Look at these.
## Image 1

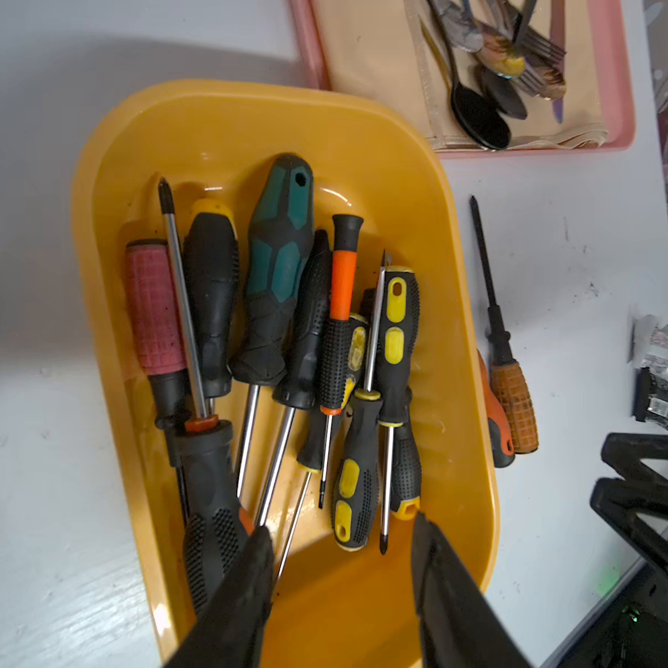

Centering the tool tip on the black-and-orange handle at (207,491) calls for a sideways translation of 5.7 cm to the left.
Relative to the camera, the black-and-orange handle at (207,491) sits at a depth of 15.9 cm.
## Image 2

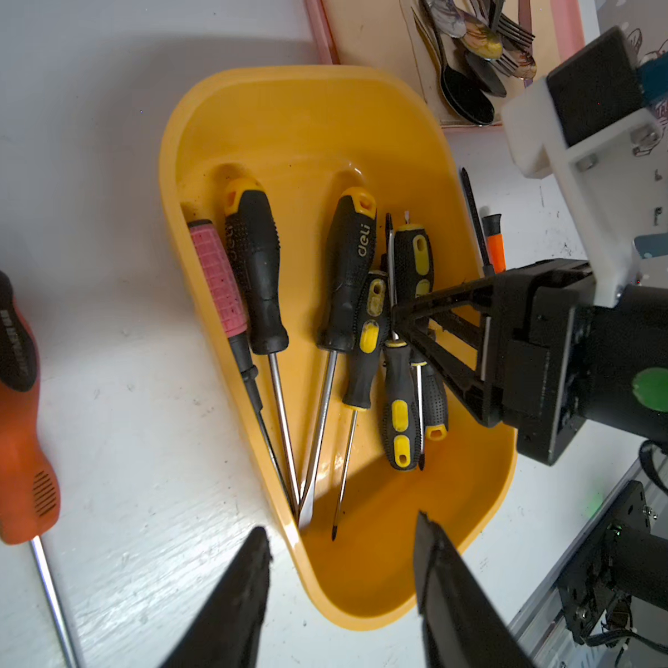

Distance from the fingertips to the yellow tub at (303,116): 18.5 cm.
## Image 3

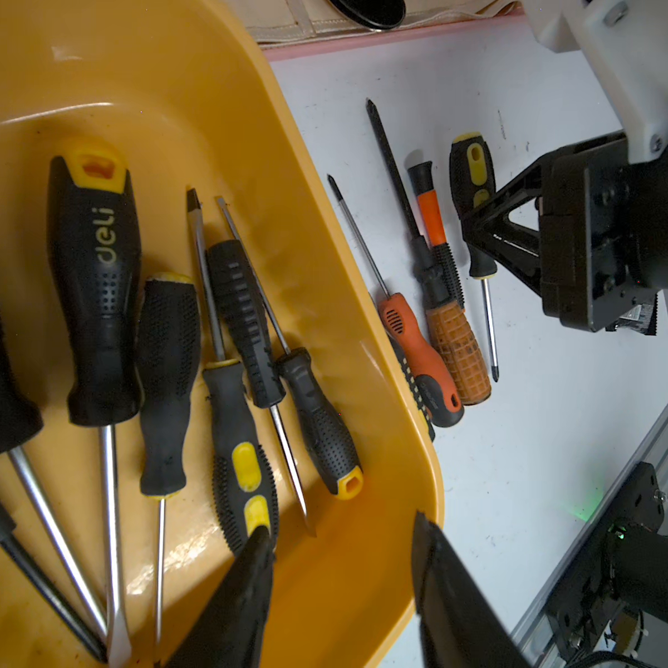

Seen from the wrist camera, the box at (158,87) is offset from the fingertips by 7.3 cm to the left.
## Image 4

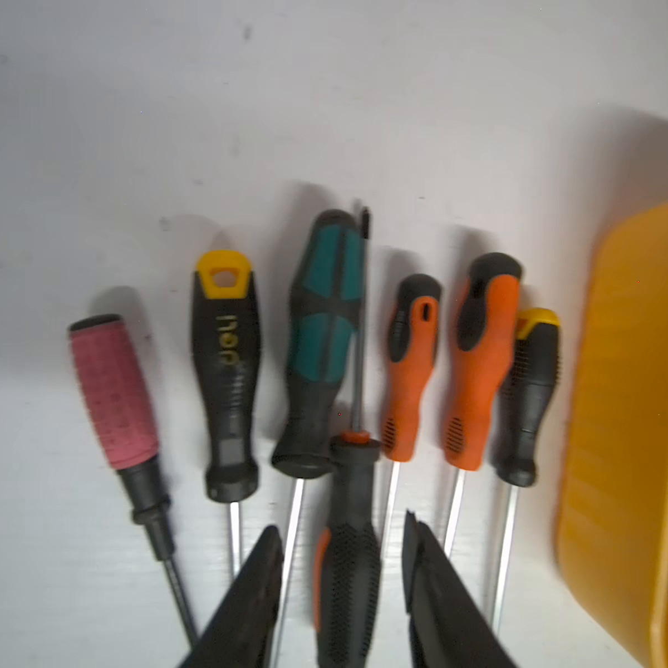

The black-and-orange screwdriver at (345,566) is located 7.6 cm from the end effector's fingertips.
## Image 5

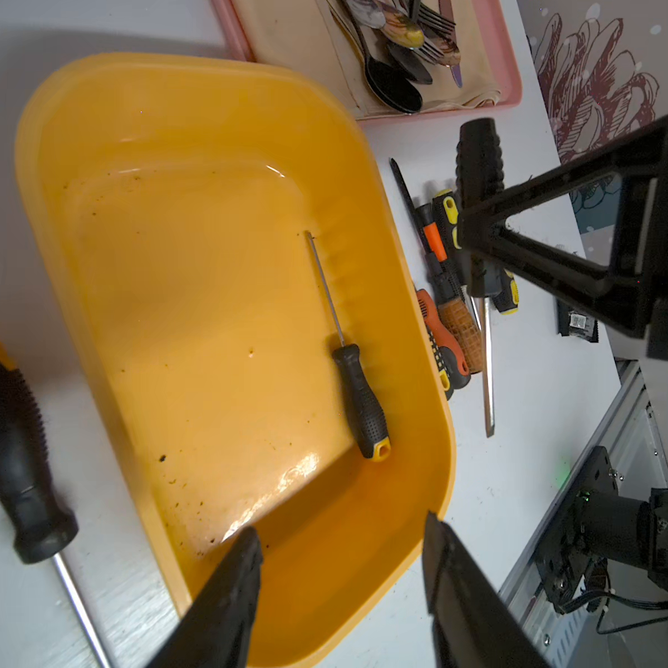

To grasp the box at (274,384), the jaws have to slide left.
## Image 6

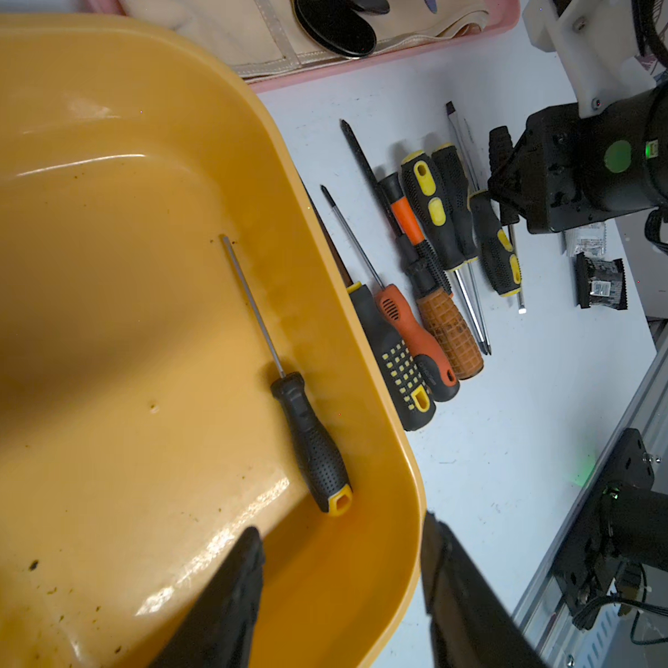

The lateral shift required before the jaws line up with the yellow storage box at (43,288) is 12.5 cm to the left.
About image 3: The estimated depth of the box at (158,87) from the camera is 14.8 cm.
